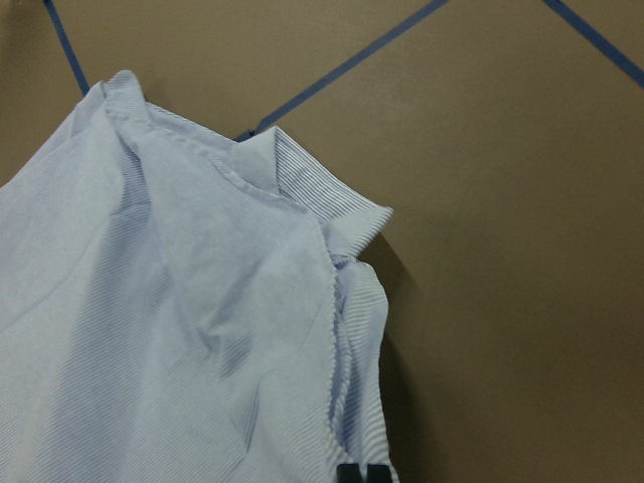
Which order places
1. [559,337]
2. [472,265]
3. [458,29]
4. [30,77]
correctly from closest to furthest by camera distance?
[559,337]
[472,265]
[458,29]
[30,77]

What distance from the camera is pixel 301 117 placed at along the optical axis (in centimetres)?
41.5

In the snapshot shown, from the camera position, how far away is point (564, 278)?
31.7 centimetres

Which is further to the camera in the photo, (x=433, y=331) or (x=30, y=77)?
(x=30, y=77)

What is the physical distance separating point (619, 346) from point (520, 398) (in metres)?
0.070

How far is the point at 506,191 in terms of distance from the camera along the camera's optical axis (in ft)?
1.132

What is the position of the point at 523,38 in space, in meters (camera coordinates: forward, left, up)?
(0.377, -0.163, 0.164)

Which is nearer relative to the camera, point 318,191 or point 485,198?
point 485,198

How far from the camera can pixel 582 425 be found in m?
0.288

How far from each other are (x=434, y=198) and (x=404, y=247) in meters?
0.045

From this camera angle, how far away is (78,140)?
1.524 ft

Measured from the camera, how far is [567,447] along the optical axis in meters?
0.287

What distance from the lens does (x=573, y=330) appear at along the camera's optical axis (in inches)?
12.03

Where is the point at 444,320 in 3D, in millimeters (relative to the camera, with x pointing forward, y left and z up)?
(329, -86, -57)

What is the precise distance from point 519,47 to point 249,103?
0.238 metres

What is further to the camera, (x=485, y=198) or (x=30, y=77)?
(x=30, y=77)

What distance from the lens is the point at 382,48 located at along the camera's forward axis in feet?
1.353

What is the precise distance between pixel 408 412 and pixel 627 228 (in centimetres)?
19.4

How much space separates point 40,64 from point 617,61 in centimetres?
58.8

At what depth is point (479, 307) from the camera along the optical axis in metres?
0.325

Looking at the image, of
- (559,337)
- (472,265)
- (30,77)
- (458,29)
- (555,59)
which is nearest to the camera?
(559,337)

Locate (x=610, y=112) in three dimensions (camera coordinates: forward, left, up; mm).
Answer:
(341, -211, 94)

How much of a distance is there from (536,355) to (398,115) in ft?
0.698
